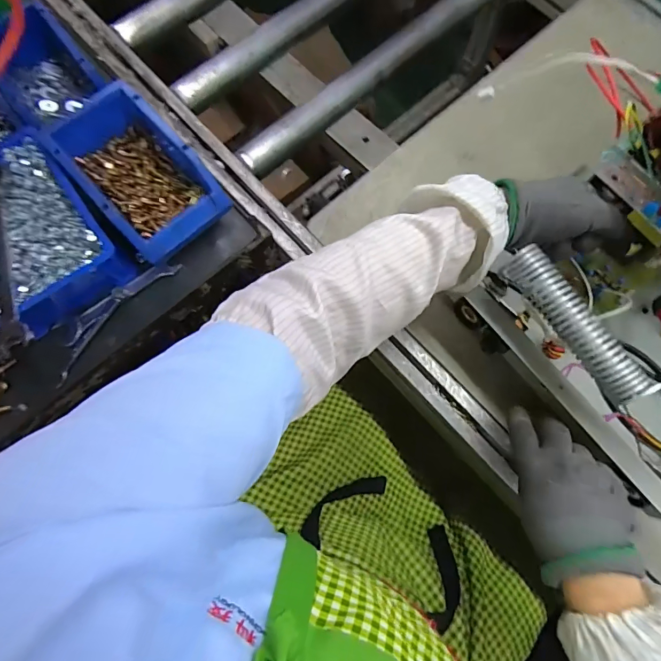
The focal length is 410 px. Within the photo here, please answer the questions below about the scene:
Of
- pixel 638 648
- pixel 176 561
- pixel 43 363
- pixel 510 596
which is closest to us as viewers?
pixel 176 561

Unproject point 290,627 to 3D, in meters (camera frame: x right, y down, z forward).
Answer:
(-0.018, 0.133, 0.187)

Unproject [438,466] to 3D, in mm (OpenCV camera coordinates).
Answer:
(158, 198, 601)

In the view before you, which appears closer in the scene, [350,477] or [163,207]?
[163,207]

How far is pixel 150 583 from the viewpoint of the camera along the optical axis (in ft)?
0.52

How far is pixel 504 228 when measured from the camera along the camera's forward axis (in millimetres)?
322

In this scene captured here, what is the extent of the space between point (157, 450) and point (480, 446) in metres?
0.36

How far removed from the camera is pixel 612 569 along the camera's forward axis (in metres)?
0.30

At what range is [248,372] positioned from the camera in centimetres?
23.7

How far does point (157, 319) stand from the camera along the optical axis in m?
0.46

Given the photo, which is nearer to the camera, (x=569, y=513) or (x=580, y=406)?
(x=569, y=513)

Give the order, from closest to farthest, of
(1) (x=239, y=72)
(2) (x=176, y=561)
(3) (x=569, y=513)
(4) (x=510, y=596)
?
1. (2) (x=176, y=561)
2. (3) (x=569, y=513)
3. (4) (x=510, y=596)
4. (1) (x=239, y=72)

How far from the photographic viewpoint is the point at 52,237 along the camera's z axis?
440 millimetres

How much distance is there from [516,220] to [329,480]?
0.38 meters

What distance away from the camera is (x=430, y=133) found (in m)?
0.52

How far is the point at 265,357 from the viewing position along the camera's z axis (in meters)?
0.25

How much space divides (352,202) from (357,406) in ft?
0.92

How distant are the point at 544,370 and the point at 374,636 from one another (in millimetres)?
270

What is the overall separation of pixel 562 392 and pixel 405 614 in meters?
0.23

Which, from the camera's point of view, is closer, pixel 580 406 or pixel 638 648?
pixel 638 648

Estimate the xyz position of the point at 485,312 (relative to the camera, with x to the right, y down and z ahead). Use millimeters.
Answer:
(153, -18, 406)

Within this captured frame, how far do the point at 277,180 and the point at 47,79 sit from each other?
0.50 m

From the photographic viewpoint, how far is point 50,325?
45.4 centimetres
